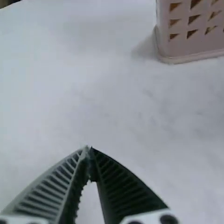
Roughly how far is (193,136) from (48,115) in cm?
15.4

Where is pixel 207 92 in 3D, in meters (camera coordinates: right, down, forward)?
(0.089, -0.018, 0.202)

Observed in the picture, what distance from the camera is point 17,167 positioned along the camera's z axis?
0.215 metres

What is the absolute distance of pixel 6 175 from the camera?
0.700 feet

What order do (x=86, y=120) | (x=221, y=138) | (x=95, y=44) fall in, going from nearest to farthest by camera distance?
1. (x=221, y=138)
2. (x=86, y=120)
3. (x=95, y=44)

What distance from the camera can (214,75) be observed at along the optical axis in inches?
8.21

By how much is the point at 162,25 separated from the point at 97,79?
0.089m

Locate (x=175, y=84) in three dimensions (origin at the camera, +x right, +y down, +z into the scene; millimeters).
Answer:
(63, -27, 214)

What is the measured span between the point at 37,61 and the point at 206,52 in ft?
0.692

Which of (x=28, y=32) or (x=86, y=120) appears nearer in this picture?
(x=86, y=120)

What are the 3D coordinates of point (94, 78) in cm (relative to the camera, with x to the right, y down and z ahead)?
(-2.0, -4.0, 24.6)

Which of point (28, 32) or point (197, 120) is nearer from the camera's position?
point (197, 120)

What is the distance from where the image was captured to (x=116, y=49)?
10.14 inches

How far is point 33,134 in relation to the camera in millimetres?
233

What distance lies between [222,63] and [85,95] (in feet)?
0.473

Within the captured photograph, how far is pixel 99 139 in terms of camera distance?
0.208m

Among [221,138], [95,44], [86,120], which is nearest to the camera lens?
[221,138]

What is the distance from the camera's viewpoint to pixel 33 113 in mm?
248

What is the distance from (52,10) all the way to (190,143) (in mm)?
296

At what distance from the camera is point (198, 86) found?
208mm

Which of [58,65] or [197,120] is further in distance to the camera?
[58,65]

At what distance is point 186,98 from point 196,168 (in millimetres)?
66

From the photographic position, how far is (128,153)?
0.195m
